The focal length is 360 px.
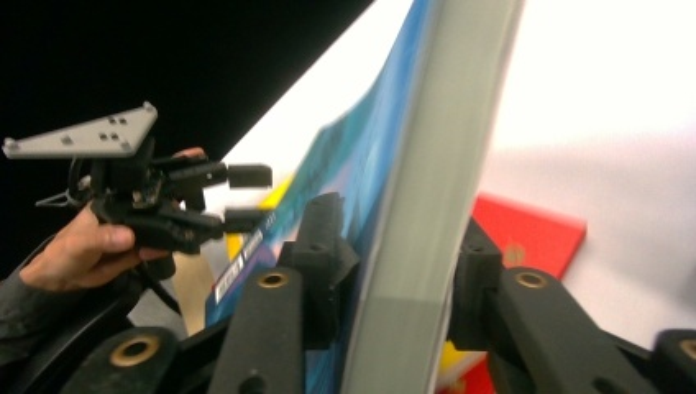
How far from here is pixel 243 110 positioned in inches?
46.55

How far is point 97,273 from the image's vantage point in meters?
0.300

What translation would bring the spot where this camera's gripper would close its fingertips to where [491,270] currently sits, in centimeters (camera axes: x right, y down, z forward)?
(2.1, 0.8, -3.9)

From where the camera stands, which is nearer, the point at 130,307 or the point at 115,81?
the point at 130,307

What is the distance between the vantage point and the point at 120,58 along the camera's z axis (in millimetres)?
958

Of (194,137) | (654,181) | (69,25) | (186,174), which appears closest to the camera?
(654,181)

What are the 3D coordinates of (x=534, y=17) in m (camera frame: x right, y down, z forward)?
(0.171, -0.165, 0.325)

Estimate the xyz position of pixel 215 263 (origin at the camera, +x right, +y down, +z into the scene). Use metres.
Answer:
(-0.139, 0.070, 0.376)

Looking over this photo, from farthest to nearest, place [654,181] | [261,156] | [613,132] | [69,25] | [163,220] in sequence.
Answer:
[69,25] > [261,156] > [163,220] > [613,132] > [654,181]

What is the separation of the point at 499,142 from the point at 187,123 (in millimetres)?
1053

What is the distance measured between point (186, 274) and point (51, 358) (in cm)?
13.1

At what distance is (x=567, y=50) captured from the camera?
0.917ft

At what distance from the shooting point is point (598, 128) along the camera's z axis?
22.7 centimetres

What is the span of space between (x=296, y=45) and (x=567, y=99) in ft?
3.624

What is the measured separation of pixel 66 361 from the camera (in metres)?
0.329

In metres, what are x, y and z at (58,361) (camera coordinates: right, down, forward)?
(-0.264, 0.151, 0.324)

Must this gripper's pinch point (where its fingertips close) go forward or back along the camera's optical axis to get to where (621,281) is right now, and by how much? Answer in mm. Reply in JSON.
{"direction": "forward", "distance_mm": 61}

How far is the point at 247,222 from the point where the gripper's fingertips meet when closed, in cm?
19.7

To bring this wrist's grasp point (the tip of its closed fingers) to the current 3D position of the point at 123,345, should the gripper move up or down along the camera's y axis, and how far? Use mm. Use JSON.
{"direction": "down", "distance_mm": 17}

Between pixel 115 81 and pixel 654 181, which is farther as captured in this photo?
pixel 115 81

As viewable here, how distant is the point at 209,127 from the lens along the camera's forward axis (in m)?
1.140

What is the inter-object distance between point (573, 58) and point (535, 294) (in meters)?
0.278

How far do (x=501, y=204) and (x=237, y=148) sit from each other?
0.380 m

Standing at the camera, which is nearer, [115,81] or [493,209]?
[493,209]

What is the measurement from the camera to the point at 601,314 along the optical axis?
17.0cm

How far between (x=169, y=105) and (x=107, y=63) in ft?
0.594

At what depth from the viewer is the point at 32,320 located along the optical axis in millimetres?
311
